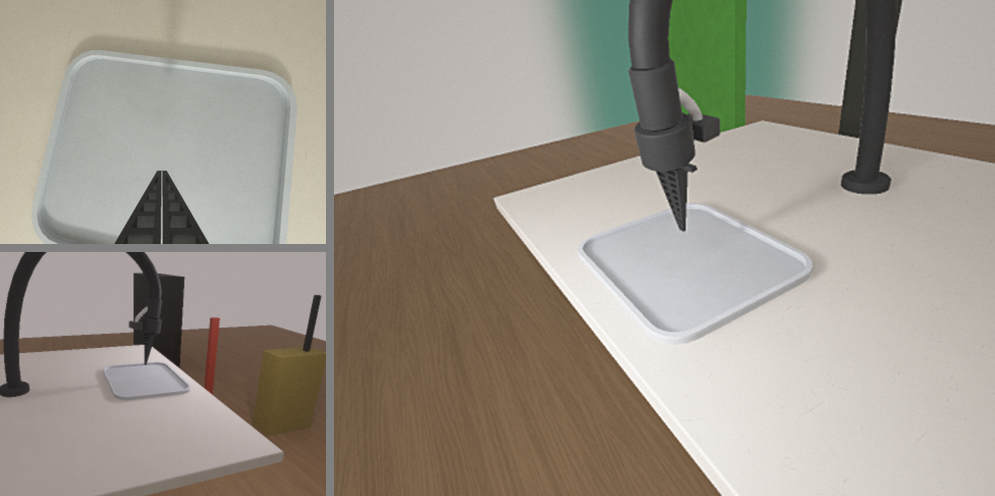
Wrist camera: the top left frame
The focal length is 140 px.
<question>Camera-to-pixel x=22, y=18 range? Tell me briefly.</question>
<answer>223 millimetres or so.</answer>
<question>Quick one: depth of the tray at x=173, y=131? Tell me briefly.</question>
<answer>Depth: 185 millimetres.</answer>
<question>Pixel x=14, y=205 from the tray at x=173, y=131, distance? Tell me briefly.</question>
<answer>Close to 249 millimetres.</answer>
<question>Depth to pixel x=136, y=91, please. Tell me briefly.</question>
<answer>Approximately 194 millimetres.</answer>
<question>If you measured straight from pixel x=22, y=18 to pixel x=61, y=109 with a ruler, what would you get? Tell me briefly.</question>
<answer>approx 179 millimetres</answer>
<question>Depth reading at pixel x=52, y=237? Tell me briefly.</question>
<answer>Around 176 millimetres.</answer>
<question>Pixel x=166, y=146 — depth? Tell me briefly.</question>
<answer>The camera is 183 millimetres from pixel x=166, y=146.</answer>
